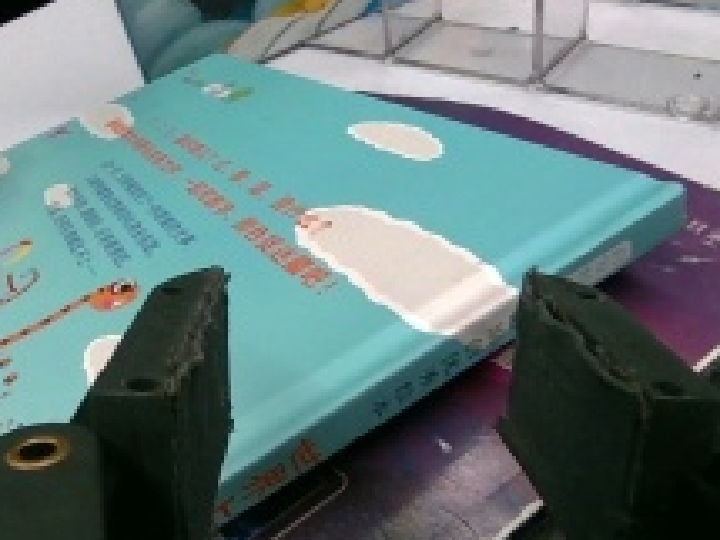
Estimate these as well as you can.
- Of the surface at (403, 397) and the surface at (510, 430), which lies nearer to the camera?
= surface at (510, 430)
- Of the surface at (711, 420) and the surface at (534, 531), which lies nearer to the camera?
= surface at (711, 420)
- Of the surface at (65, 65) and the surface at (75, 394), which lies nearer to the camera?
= surface at (75, 394)
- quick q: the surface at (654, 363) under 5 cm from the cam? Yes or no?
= no
